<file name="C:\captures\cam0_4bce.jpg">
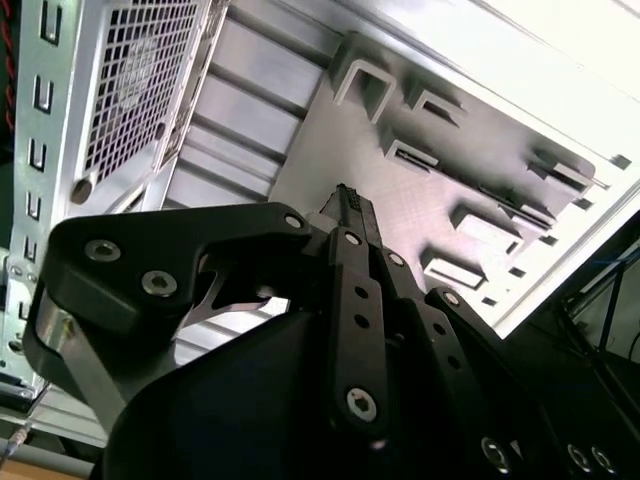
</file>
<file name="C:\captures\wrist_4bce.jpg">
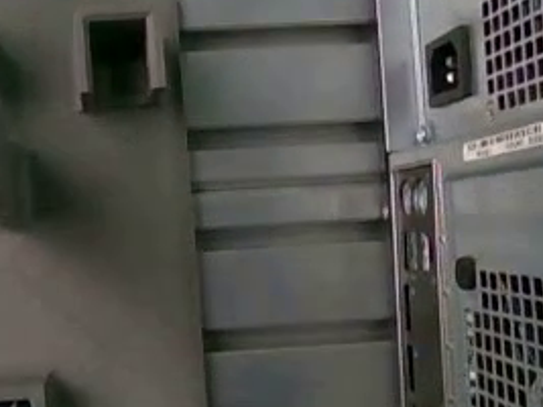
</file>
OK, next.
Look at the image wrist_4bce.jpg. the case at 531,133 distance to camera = 21.6 centimetres
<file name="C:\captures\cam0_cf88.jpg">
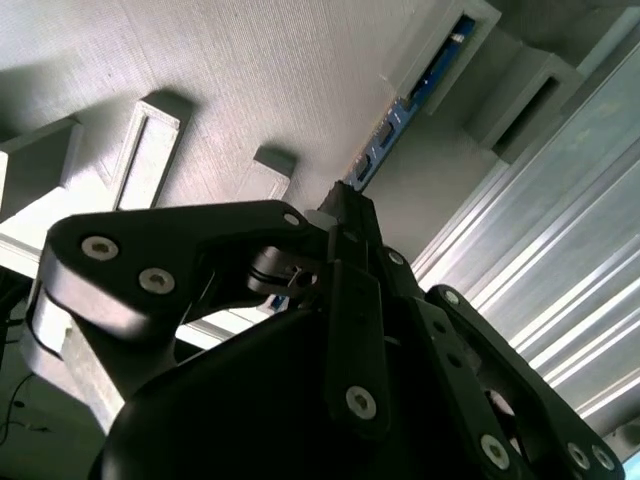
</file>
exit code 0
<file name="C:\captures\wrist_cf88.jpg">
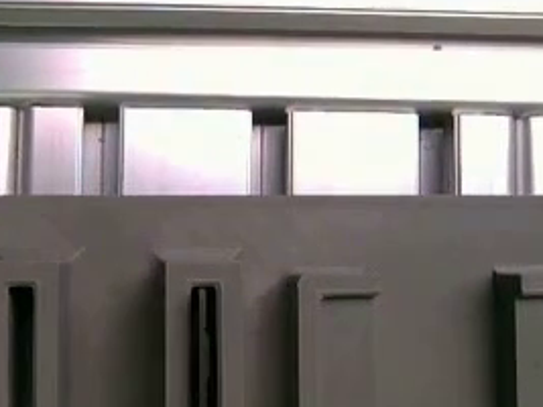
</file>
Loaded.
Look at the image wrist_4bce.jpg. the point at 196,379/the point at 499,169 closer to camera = the point at 499,169
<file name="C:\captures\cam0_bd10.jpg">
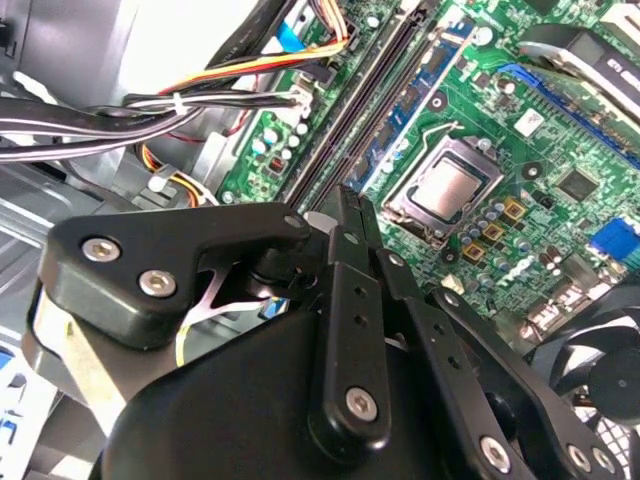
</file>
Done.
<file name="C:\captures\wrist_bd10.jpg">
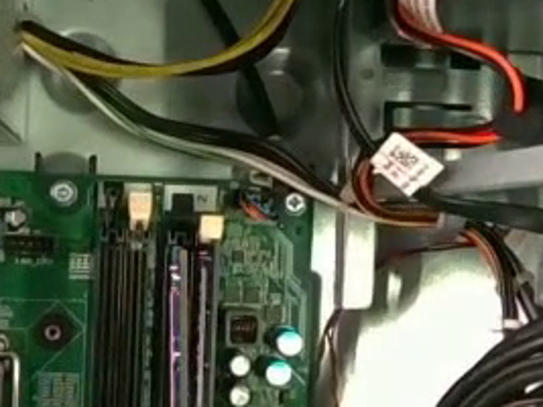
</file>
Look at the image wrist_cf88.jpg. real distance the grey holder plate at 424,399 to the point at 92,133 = 9.7 centimetres
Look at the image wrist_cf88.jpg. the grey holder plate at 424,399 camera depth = 18.9 centimetres
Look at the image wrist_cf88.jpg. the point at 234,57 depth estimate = 19.2 centimetres
